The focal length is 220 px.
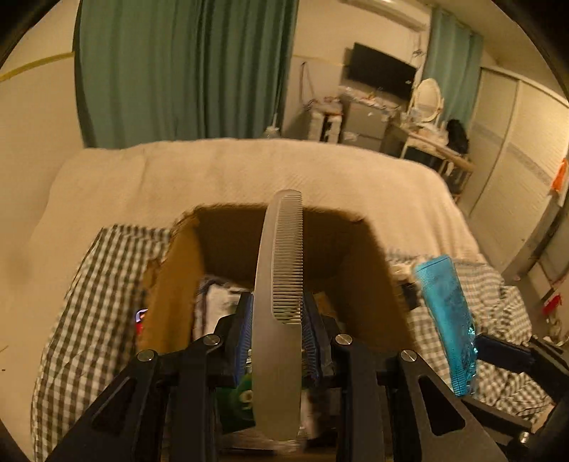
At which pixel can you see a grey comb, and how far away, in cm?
(279, 284), 12.4 cm

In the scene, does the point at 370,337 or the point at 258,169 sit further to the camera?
the point at 258,169

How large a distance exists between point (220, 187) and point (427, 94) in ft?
8.22

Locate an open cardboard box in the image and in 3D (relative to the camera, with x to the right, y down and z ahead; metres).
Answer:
(171, 284), at (-0.104, 0.041, 0.197)

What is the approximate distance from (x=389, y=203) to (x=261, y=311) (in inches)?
18.86

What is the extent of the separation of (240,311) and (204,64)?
2.37 metres

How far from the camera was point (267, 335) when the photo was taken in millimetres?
105

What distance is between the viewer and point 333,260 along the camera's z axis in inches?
12.16

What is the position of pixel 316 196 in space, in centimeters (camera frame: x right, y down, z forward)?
(8.4, -9.7, 44.7)

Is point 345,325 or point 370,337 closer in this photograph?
point 370,337

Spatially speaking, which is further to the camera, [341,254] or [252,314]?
[341,254]

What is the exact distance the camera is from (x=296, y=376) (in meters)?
0.09

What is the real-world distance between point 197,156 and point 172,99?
1.36m

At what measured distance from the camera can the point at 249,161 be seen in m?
0.50

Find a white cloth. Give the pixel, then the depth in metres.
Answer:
(221, 306), 0.273 metres

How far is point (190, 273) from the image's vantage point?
0.810 feet

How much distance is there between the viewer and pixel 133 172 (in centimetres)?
46.4

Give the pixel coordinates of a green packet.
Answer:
(242, 398)

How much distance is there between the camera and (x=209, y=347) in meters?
0.07

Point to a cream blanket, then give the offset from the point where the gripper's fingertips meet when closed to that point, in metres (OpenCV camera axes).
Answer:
(249, 178), offset (-0.058, -0.177, 0.333)

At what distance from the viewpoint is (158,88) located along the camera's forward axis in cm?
105.4

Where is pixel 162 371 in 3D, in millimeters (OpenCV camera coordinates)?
(-41, 46, 61)
